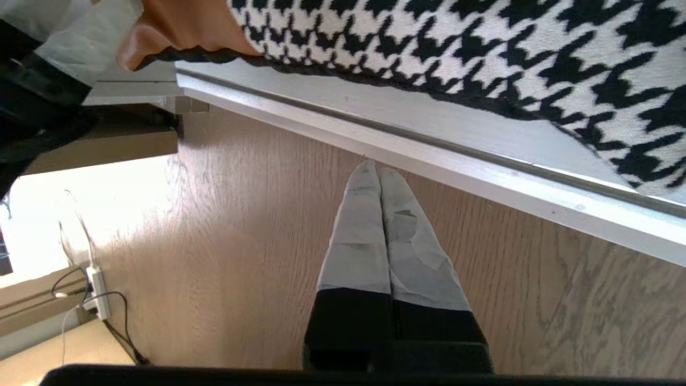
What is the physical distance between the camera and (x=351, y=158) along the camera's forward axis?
0.40 metres

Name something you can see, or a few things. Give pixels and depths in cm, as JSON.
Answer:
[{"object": "wooden floor", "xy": [241, 230], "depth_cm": 58.4}]

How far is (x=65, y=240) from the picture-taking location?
4.894 feet

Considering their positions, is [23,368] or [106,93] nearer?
[106,93]

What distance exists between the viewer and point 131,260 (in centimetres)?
99.0

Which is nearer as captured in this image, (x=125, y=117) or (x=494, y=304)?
(x=494, y=304)

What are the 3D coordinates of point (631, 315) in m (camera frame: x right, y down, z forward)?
(0.224, 0.095, 0.269)

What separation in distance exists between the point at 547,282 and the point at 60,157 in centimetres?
65.1

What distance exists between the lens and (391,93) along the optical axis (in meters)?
0.27

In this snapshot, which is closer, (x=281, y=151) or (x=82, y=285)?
(x=281, y=151)

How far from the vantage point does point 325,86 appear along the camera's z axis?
305 mm

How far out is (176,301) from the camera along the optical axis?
2.804ft

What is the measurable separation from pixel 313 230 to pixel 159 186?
44.8 centimetres

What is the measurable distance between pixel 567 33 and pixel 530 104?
0.100 ft

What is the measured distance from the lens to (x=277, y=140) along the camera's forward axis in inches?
18.59

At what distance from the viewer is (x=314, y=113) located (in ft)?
1.07

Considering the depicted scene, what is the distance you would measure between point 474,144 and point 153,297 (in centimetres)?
100.3

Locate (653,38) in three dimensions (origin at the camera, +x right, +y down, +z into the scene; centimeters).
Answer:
(9.6, -4.9, 10.7)
